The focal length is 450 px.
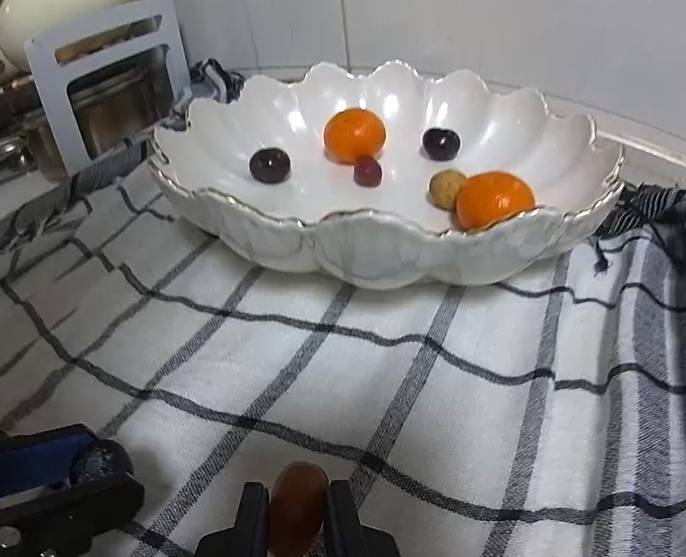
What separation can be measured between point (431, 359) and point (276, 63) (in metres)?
0.38

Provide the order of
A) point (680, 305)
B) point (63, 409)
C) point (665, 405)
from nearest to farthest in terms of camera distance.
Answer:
1. point (665, 405)
2. point (63, 409)
3. point (680, 305)

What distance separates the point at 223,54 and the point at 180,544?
486 mm

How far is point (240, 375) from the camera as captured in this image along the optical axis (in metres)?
0.19

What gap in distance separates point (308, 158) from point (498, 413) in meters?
0.24

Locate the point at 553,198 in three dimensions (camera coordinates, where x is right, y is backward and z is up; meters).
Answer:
(0.133, -0.262, 0.056)

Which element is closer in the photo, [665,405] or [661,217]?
[665,405]

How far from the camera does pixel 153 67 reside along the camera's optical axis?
42.6 centimetres

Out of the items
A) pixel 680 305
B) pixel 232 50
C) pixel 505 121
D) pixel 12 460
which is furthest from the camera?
pixel 232 50

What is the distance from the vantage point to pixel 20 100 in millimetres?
334

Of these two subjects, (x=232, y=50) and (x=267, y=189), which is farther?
(x=232, y=50)

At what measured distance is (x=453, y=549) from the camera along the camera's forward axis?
124mm

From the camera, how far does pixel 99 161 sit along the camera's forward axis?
1.170 ft

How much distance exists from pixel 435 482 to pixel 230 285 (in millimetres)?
149

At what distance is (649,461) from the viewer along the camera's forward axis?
0.429 feet

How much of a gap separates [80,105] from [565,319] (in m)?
0.43

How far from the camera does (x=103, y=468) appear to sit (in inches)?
4.54

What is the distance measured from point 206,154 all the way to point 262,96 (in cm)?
8.5

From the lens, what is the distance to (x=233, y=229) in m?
0.19

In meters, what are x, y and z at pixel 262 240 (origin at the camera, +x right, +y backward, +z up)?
(-0.033, -0.188, 0.016)

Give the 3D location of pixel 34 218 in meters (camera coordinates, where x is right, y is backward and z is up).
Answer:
(-0.265, -0.328, 0.066)

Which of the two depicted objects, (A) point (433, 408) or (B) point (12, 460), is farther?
(A) point (433, 408)

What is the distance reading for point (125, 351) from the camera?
20.3 cm
